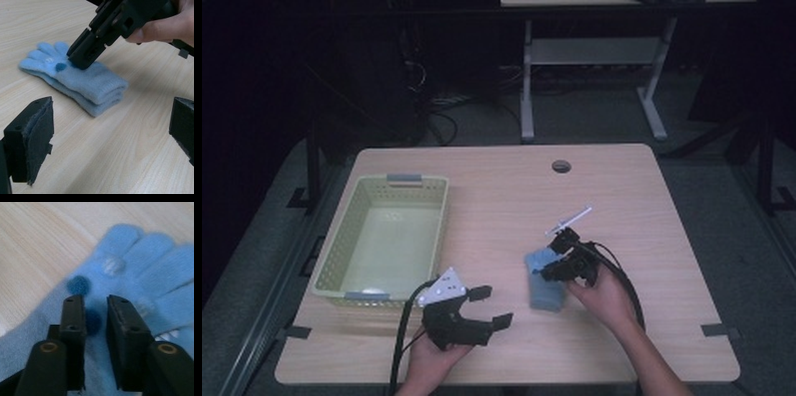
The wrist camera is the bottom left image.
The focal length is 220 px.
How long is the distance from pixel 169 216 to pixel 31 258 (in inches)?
3.82

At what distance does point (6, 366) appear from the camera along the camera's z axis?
4.35 inches

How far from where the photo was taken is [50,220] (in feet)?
0.509

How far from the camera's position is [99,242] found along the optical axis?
0.475ft

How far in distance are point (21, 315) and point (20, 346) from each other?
0.034m

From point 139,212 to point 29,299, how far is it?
3.74 inches

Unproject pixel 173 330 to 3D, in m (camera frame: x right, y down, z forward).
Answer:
(0.036, 0.015, 0.108)

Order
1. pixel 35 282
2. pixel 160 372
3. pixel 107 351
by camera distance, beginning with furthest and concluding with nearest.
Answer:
pixel 35 282 > pixel 107 351 > pixel 160 372

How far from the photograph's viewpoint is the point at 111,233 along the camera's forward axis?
13.7 cm

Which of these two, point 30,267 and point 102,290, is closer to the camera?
point 102,290

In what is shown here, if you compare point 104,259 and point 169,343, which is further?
point 104,259

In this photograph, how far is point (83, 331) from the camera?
0.074m

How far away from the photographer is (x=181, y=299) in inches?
4.37

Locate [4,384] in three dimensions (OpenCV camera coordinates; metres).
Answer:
(-0.027, 0.025, 0.061)

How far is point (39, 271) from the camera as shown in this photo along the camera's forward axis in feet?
0.484

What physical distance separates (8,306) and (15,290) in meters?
0.011

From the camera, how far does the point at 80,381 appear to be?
0.242 feet

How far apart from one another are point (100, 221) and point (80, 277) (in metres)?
0.051

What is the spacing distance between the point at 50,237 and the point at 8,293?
0.163 ft

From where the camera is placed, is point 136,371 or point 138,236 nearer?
point 136,371

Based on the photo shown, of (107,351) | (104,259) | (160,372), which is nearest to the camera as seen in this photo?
(160,372)

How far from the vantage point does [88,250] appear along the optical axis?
0.148 metres

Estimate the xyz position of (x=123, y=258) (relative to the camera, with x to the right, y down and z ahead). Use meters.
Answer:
(0.014, -0.022, 0.124)
